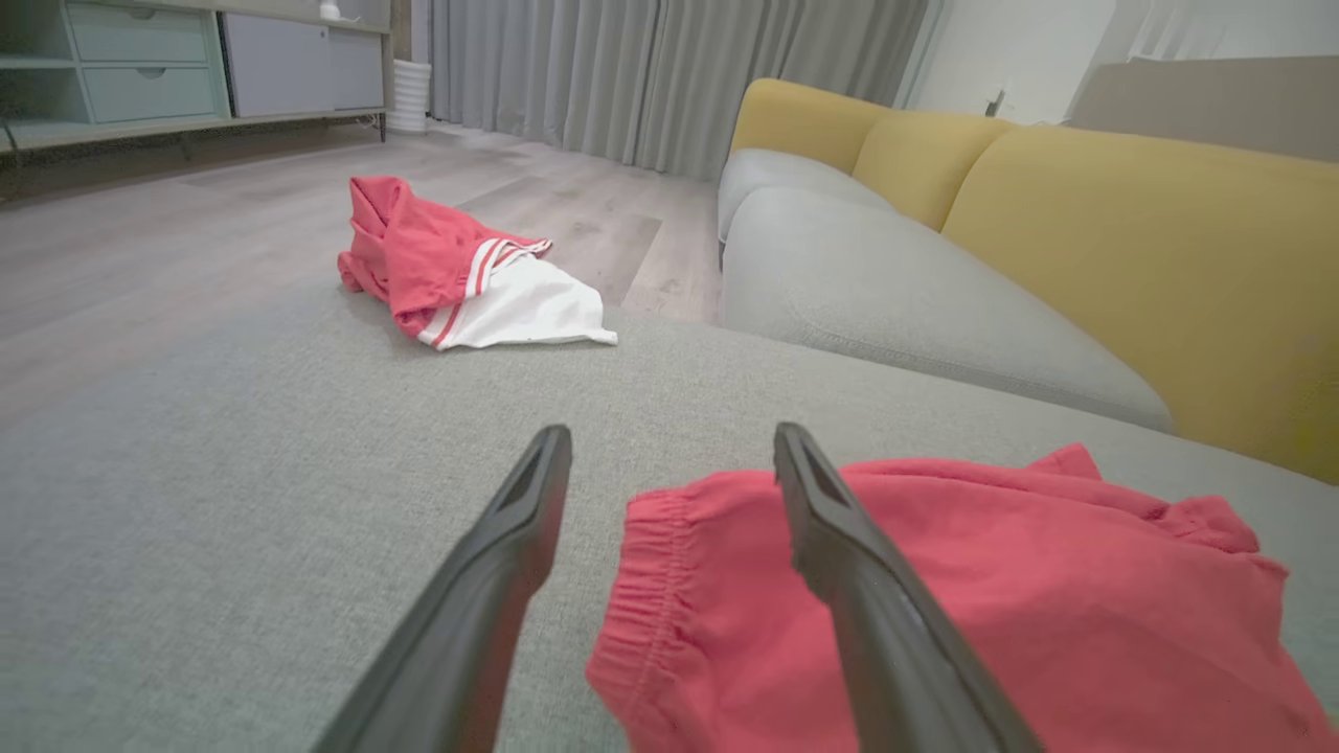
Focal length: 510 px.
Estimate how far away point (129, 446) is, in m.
0.218
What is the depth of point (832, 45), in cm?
310.4
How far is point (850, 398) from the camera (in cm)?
36.5
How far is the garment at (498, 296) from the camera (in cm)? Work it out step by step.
True size ≈ 18.8 cm
Endpoints: (354, 237), (611, 343)
Size in pixels = sqrt((611 - 354)^2 + (343 - 237)^2) = 278 px
Depth = focal length * true size / size in pixels = 510 * 18.8 / 278 = 34.5 cm
